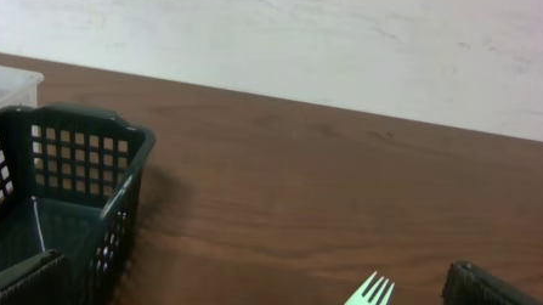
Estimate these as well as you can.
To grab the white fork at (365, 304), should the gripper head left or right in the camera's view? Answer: Right.
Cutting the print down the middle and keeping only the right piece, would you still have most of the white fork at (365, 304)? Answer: Yes.
